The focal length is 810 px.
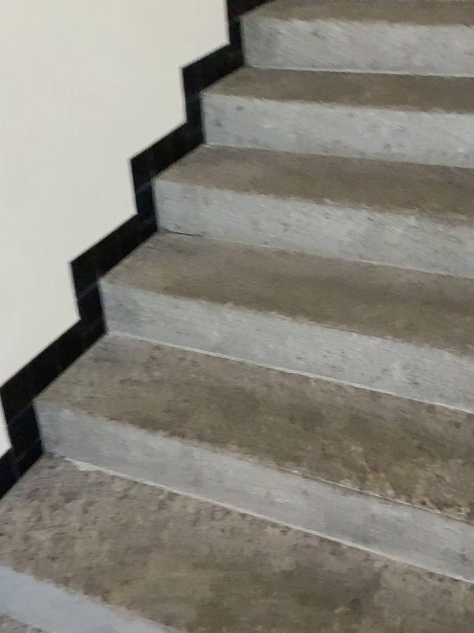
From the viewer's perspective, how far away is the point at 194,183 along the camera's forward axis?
2.14m

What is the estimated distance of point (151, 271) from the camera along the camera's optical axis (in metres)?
2.02

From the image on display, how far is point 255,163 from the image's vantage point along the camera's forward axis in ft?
7.22

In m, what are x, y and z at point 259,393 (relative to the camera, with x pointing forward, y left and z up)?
(1.80, -0.05, -0.17)

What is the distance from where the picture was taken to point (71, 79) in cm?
177

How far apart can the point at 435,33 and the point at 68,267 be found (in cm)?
125

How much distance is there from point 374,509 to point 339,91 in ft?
3.97

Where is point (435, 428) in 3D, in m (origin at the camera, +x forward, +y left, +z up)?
(1.67, -0.40, -0.22)

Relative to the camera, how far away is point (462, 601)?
59.0 inches

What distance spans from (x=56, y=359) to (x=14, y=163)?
484mm

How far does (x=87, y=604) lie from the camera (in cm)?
161

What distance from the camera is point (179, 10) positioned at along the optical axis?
2.14 meters

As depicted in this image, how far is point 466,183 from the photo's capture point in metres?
1.99

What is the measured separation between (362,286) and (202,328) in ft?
1.27

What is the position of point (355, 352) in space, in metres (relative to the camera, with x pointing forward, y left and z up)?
(1.76, -0.25, -0.07)

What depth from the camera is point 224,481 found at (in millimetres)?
1709

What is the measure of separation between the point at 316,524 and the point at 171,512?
0.31 meters

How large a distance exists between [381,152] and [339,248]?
348 mm
